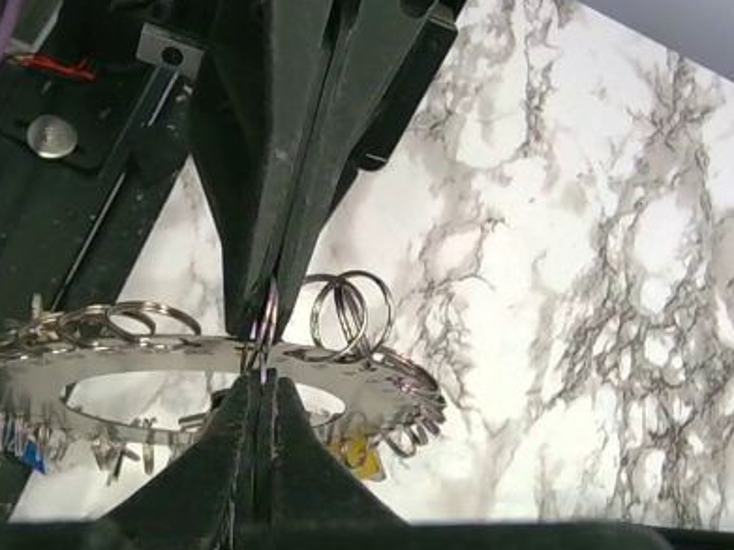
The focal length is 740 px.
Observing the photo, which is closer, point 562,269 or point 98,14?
point 98,14

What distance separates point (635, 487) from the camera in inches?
19.84

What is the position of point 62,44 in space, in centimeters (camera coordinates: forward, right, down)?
(46.3, -19.7, -15.0)

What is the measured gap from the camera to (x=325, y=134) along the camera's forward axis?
0.158 m

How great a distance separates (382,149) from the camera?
22.0cm

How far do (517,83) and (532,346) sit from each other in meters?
0.220

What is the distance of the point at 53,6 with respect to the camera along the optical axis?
47.7cm

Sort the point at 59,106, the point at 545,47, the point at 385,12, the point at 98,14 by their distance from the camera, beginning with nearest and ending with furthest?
the point at 385,12 → the point at 98,14 → the point at 59,106 → the point at 545,47

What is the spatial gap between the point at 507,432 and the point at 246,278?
365mm

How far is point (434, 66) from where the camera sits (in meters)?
0.204

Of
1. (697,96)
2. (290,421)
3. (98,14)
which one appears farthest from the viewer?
(697,96)

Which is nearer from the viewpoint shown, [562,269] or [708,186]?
[562,269]

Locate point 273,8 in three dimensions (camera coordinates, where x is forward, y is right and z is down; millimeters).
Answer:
(154, -20, -56)

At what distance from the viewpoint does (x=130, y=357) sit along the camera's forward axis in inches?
6.90

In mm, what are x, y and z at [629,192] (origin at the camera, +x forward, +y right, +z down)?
(603, 205, -65)

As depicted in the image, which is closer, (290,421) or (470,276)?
(290,421)

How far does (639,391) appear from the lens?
21.02 inches

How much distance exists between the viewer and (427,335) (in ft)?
1.610

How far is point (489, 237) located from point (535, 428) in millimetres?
138

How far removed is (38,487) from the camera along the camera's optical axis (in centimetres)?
37.4

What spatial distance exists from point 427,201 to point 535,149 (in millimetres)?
112

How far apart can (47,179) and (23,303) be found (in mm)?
81

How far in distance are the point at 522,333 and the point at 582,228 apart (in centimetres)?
10.8
